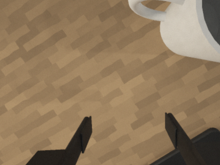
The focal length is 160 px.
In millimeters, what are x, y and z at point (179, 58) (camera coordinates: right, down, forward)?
(86, -30, 182)

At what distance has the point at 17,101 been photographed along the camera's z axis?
0.757 feet

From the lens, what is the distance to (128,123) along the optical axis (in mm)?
212

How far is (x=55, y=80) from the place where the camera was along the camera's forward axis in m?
0.215

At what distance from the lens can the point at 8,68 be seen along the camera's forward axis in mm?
222

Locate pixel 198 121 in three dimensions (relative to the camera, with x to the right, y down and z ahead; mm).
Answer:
(115, 50, 196)

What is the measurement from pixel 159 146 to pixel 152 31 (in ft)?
0.498

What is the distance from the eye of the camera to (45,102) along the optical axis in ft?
0.737

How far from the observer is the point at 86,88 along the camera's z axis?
0.692 ft

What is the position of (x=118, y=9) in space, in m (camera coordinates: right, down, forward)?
(0.010, -0.089, 0.181)

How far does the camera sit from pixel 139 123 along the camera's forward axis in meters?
0.210

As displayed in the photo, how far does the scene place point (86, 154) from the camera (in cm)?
23.2

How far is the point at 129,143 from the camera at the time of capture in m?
0.218
